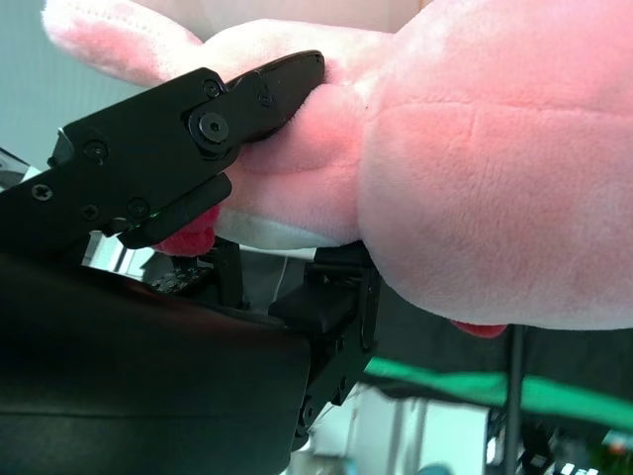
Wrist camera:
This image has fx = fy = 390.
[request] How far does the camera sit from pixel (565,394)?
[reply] Roughly 23.8 inches from the viewpoint.
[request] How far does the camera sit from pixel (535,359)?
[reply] Roughly 23.6 inches from the viewpoint.
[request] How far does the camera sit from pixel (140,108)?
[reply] Roughly 2.9 inches from the viewpoint.
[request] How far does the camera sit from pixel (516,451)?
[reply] Roughly 21.3 inches from the viewpoint.
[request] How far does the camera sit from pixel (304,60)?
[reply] Roughly 4.1 inches from the viewpoint.
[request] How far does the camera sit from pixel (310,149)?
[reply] Roughly 4.1 inches from the viewpoint.
